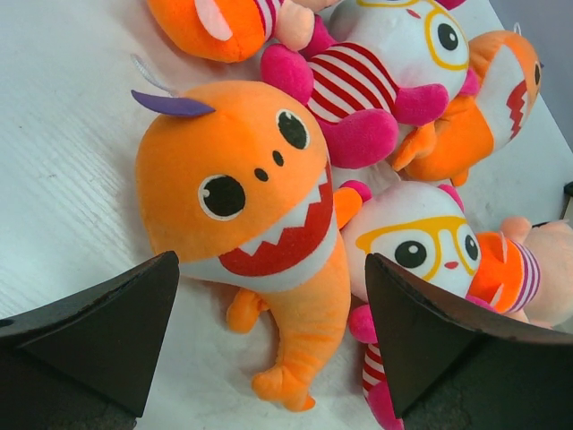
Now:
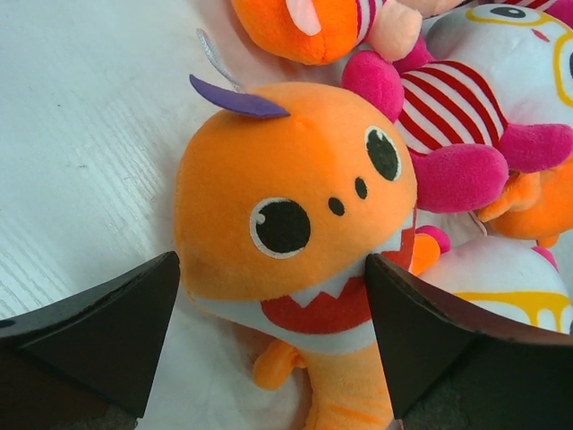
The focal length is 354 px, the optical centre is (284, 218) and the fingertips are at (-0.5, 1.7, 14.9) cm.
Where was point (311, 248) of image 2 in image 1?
[248, 209]
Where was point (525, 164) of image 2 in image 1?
[415, 119]
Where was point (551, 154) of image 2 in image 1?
[432, 108]
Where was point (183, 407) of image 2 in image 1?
[175, 358]
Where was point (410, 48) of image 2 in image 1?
[309, 39]
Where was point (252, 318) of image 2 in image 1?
[215, 272]
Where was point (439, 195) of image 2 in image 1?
[350, 154]
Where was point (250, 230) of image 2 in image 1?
[199, 203]
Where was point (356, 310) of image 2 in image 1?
[293, 251]
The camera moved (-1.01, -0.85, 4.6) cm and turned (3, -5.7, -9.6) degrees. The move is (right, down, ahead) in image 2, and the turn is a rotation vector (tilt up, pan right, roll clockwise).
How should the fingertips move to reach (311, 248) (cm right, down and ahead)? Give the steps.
Match in image 1: (248, 209)
Lens distortion: small
Without the rotation = (248, 209) rotated by (-3, 5.7, 9.6) degrees = (284, 225)
Parallax in x = 284 - 311 = -27 px
Pixels from centre = 284 - 284 = 0 px
Depth = (focal length * move right - pixels from centre * move ahead) / parallax = (354 * (-1.01) - 0 * 4.6) / (-27) = (-357.54 - 0) / (-27) = -357.54 / (-27) = 13.2 cm
Right of the camera = (x - centre x) * depth / focal length = (311 - 284) * 13.2 / 354 = 1.0 cm
Down from the camera = (y - centre y) * depth / focal length = (248 - 218) * 13.2 / 354 = 1.1 cm
Offset = (right, down, depth) - fingertips = (1.0, 1.1, 13.2) - (-0.5, 1.7, 14.9) = (1.5, -0.6, -1.7) cm
Between the fingers? maybe
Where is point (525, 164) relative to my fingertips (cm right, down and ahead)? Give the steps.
Match in image 1: (415, 119)
Lens distortion: small
Without the rotation = (415, 119) rotated by (-3, 5.7, 9.6) degrees = (469, 162)
Parallax in x = 469 - 525 = -56 px
Pixels from centre = 469 - 284 = 185 px
Depth = (focal length * move right - pixels from centre * move ahead) / parallax = (354 * (-1.01) - 185 * 4.6) / (-56) = (-357.54 - 851) / (-56) = -1208.54 / (-56) = 21.6 cm
Right of the camera ~ 14.9 cm
Down from the camera ~ -3.4 cm
Offset = (right, down, depth) - fingertips = (14.9, -3.4, 21.6) - (-0.5, 1.7, 14.9) = (15.4, -5.1, 6.7) cm
Between the fingers? no
